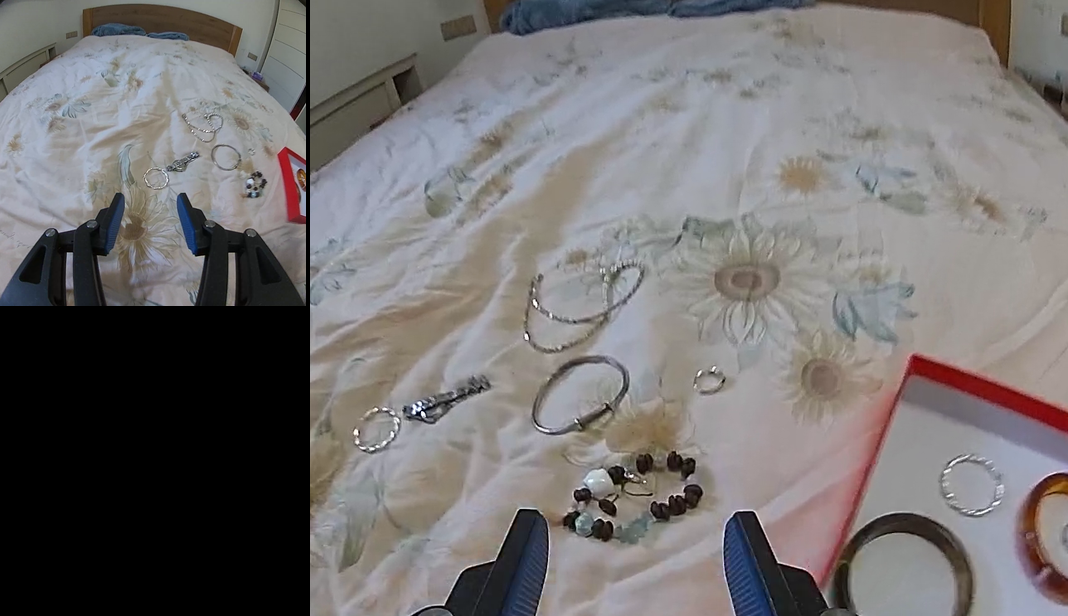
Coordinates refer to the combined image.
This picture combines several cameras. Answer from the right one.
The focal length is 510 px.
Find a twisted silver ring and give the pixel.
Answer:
(973, 484)

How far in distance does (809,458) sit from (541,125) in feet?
2.351

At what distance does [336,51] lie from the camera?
56.51 inches

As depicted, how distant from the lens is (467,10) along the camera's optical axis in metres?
1.705

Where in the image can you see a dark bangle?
(906, 578)

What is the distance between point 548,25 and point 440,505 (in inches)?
56.30

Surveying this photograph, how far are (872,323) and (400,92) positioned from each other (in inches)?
88.25

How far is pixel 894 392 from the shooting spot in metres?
0.298

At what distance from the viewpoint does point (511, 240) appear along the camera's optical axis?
0.468 meters

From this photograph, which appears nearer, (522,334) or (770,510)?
(770,510)

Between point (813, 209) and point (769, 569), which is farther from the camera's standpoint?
point (813, 209)

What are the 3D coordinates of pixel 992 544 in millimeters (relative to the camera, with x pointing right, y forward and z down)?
(168, 218, 117)

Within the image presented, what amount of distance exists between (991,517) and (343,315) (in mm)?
546

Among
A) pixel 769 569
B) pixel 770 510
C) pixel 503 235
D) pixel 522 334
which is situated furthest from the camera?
pixel 503 235

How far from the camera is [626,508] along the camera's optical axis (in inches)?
10.31

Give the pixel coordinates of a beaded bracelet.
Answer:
(637, 484)

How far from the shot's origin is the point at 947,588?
0.670ft

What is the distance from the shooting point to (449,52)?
6.031ft

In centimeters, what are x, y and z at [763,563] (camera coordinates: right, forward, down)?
(1.6, 9.2, 5.0)

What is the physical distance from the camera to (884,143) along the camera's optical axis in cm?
60.4

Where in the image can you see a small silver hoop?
(707, 380)
